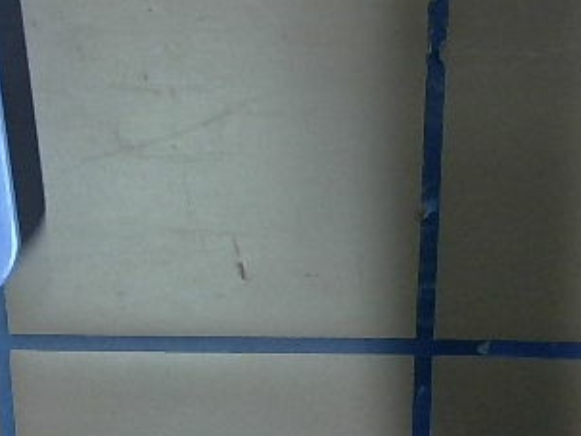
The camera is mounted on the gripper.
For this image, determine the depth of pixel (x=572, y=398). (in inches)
20.3 in
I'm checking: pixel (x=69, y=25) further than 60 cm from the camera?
No
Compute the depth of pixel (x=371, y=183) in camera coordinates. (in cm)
47.8 cm
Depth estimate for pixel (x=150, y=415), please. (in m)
0.525 m
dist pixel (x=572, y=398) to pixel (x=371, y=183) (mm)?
171 mm
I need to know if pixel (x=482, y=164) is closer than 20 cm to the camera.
No
